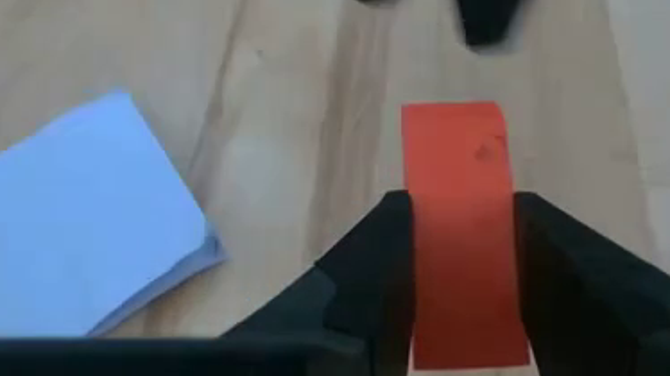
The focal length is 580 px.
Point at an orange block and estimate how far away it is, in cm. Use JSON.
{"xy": [470, 335], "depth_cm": 9.8}
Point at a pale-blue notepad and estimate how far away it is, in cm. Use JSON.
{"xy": [68, 231], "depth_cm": 18.9}
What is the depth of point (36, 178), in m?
0.198
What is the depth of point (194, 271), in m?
0.192
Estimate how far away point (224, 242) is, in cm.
20.6
